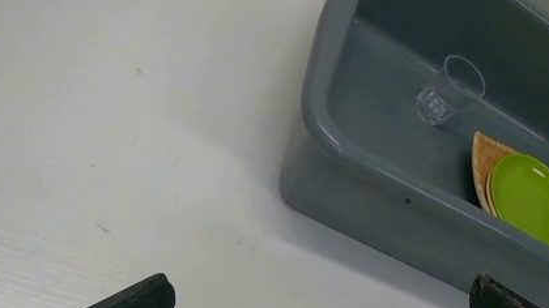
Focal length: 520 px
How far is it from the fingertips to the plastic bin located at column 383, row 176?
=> approx. 25.0 cm
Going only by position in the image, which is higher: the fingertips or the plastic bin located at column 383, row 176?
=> the plastic bin located at column 383, row 176
